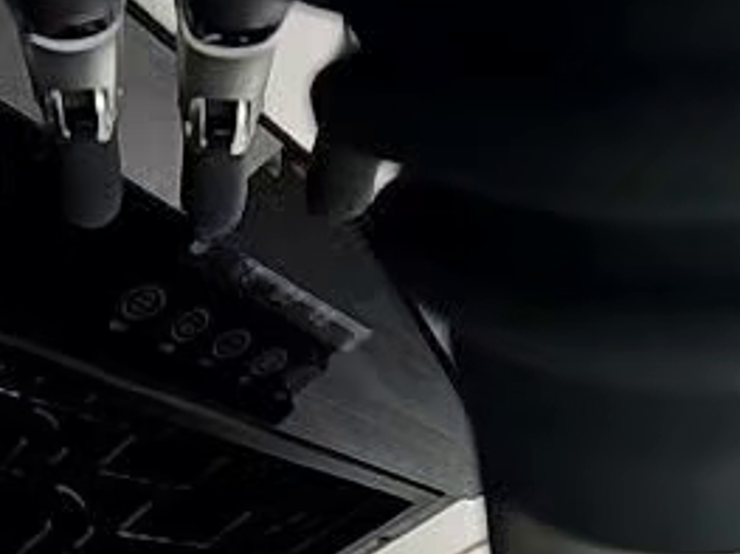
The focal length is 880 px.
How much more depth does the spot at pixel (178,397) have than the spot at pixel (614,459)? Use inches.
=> around 11.8 inches
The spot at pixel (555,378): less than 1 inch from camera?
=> nope
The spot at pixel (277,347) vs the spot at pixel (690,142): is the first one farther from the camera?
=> yep
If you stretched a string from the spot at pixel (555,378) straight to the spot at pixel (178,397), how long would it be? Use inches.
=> around 12.5 inches
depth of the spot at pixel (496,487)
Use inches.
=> around 3.3 inches
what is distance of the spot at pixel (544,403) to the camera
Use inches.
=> around 3.0 inches
